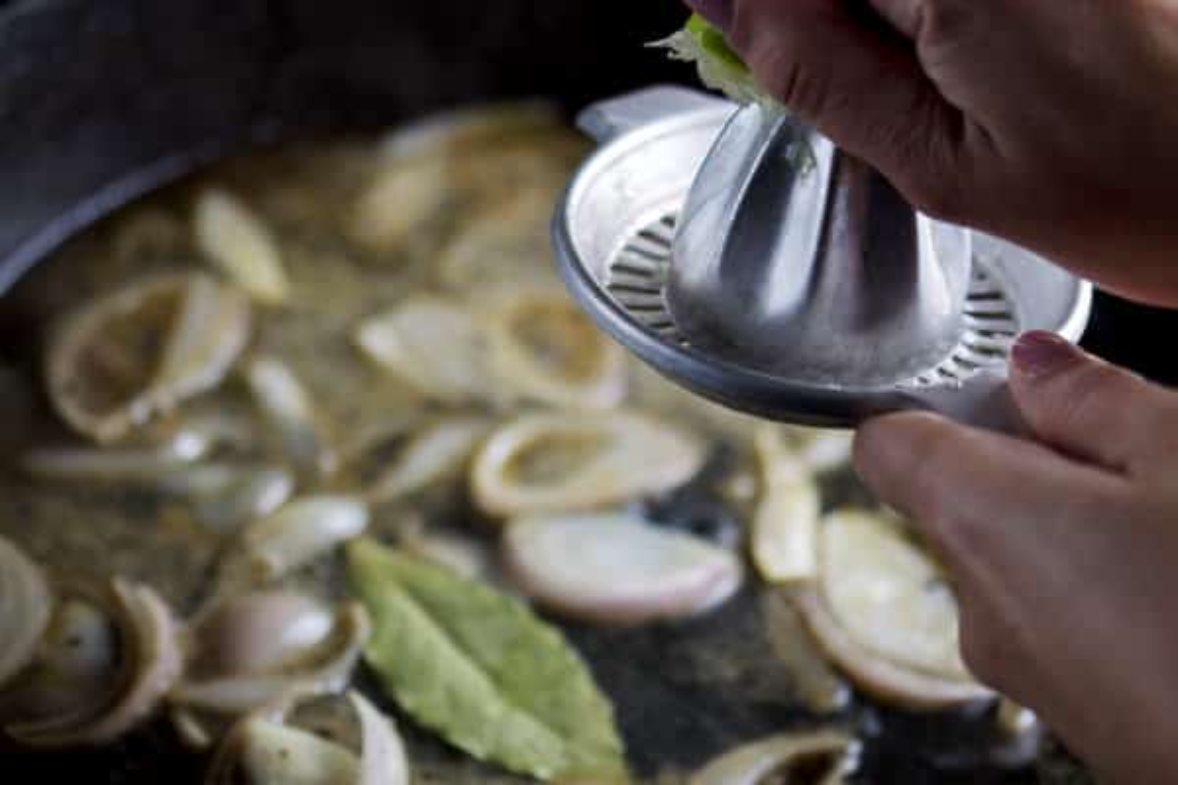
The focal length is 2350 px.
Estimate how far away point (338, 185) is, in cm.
67.0
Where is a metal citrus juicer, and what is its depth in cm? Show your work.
Pixel: (794, 269)
Endpoints: (570, 187), (1076, 336)
Apparent span = √((1076 − 570)² + (336 − 187)²) = 527 px
Actual span ≈ 8.9 cm
Distance = focal length × actual span / apparent span = 2350 × 8.9 / 527 = 39.7 cm
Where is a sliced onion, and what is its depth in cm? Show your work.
Pixel: (617, 568)
Endpoints: (505, 554), (739, 583)
Apparent span = √((739 − 505)² + (583 − 554)²) = 236 px
Actual span ≈ 5.1 cm
Distance = focal length × actual span / apparent span = 2350 × 5.1 / 236 = 50.8 cm
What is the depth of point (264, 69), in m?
0.68
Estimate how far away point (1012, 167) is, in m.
0.35
